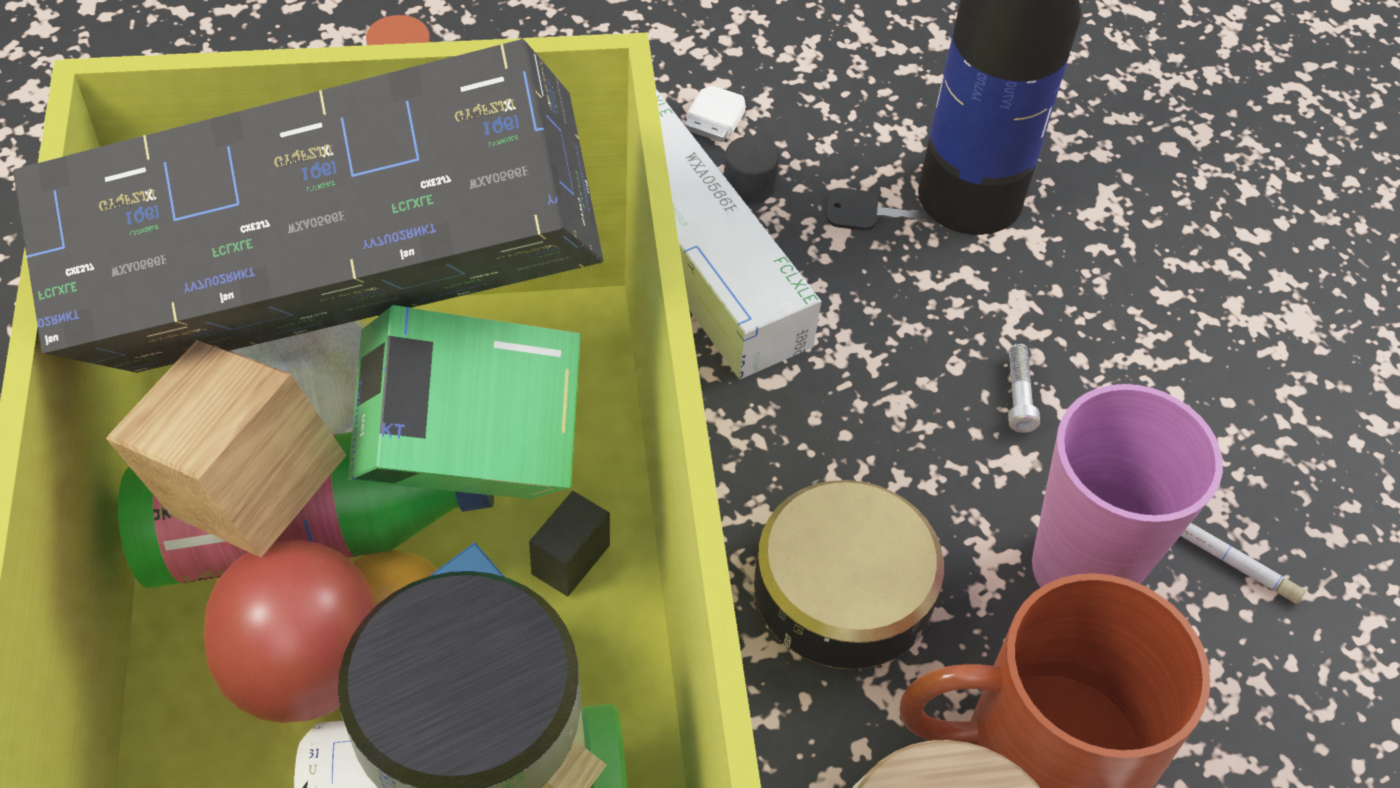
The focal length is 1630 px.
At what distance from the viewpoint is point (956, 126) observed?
2.793ft

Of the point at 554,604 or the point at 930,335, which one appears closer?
the point at 554,604

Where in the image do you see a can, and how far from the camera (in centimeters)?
(461, 686), 57.3 centimeters

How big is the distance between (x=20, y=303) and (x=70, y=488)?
78mm

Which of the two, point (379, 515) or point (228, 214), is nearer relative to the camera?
point (228, 214)

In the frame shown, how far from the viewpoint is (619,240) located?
0.838 meters

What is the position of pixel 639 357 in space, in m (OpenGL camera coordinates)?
(-0.030, 0.018, -0.800)

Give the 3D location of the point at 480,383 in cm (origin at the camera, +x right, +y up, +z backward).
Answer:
(-8.8, 0.4, -65.0)

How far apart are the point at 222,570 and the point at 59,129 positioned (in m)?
0.198

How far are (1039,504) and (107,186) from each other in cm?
45.3

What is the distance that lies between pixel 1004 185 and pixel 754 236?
142 mm

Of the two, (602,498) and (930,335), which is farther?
(930,335)

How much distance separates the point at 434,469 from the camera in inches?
25.05

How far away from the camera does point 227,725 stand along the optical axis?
711mm

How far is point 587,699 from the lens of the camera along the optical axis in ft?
2.383

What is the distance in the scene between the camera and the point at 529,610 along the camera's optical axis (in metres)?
0.590

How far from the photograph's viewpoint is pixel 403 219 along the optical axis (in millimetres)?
600

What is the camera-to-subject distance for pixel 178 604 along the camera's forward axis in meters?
0.744
